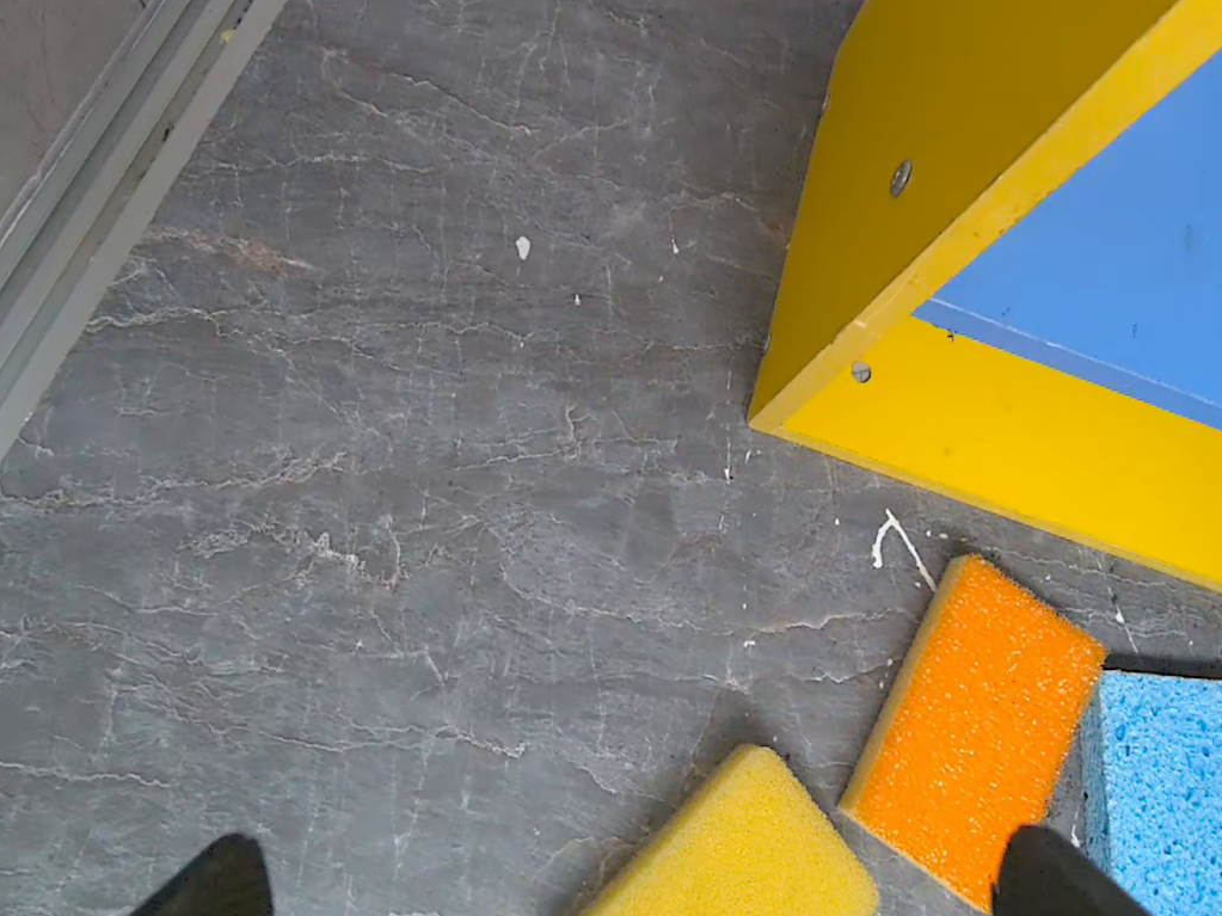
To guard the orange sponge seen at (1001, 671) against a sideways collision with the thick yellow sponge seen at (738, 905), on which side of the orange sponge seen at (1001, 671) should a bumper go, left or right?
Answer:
Left
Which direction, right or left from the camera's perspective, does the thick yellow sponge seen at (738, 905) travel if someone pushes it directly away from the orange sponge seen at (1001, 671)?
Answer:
Left
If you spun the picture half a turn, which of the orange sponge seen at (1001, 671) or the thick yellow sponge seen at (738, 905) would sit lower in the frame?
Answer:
The orange sponge
